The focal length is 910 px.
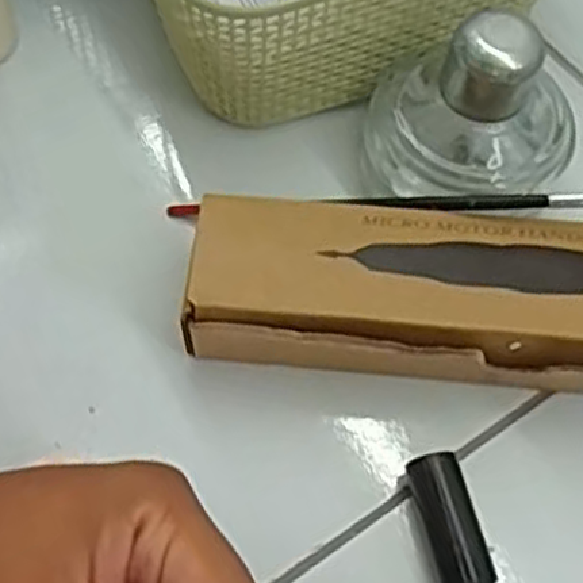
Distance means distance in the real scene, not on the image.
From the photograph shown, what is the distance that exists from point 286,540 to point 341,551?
0.018 metres

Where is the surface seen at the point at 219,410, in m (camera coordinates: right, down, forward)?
(-0.027, 0.042, 0.334)

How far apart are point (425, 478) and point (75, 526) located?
13.1cm

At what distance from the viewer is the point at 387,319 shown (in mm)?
302

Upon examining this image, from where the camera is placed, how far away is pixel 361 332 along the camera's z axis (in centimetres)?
30.3

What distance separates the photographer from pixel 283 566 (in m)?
0.310

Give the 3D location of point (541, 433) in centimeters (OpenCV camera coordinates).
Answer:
(8.5, 4.7, 33.3)

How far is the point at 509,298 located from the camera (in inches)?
12.09

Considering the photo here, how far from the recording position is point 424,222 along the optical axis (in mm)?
320

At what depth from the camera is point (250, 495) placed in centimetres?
32.0

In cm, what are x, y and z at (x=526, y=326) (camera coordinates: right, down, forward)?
(7.5, 1.0, 30.4)

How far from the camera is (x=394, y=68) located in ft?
1.179

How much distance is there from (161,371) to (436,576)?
4.49 inches

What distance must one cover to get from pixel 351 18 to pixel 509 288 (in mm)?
109

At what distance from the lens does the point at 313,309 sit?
0.303m

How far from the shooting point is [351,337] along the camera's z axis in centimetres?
30.4

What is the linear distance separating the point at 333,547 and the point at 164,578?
0.368 ft

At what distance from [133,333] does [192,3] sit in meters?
0.125
